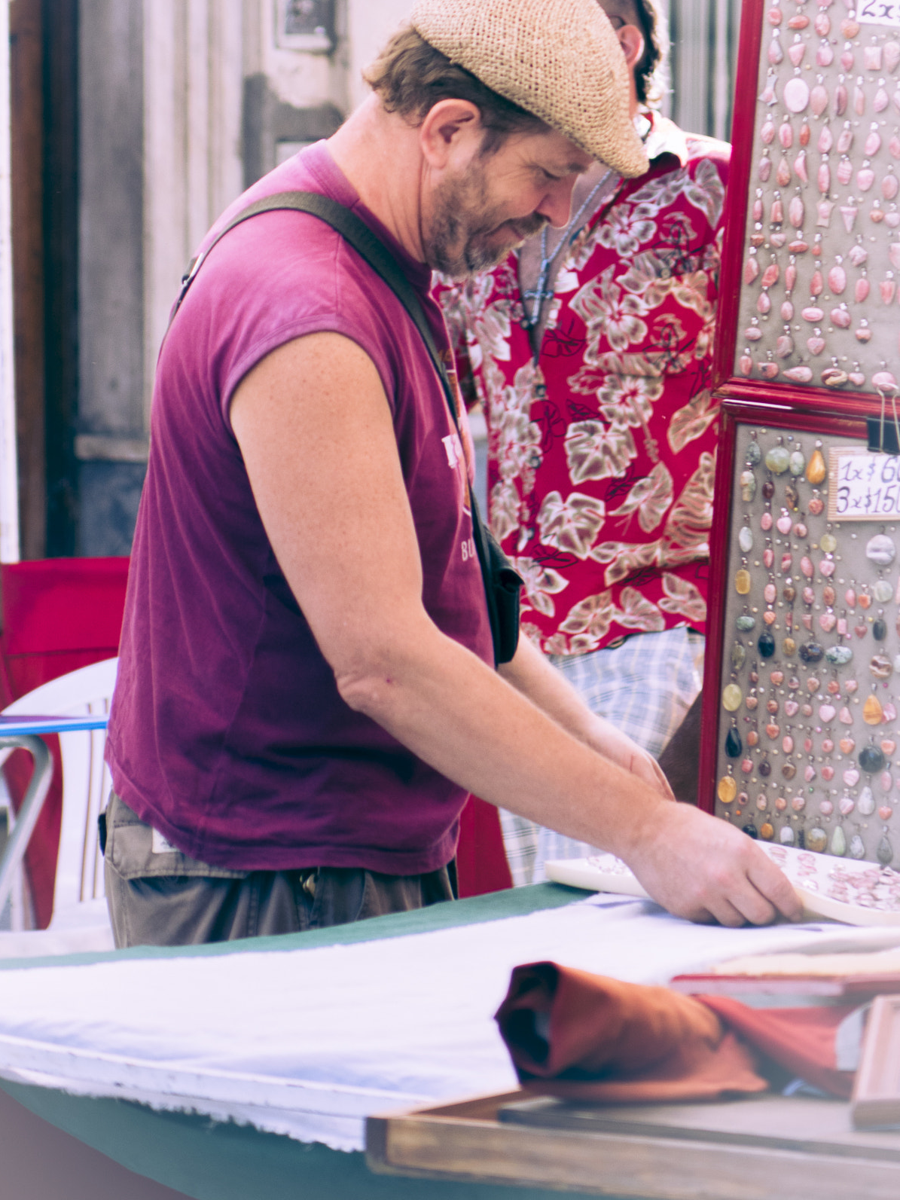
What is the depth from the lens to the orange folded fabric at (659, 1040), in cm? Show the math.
Edges: (497, 1024), (855, 1069)
Actual size across the line of sight ~ 27.0 cm
Apparent size = sqrt((855 - 497)**2 + (1069 - 1024)**2) = 361 px
Focal length ~ 5200 px
Depth = focal length * actual size / apparent size = 5200 * 27.0 / 361 = 388.9 cm
